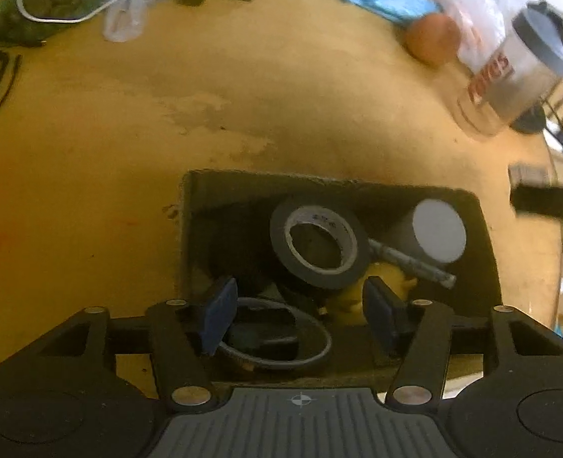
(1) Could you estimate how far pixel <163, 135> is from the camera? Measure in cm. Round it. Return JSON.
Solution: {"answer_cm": 32}
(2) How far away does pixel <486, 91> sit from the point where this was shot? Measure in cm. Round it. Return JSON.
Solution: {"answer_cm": 37}
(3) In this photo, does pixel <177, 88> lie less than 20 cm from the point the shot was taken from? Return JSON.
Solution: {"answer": false}
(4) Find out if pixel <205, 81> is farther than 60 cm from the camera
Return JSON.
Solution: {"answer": false}
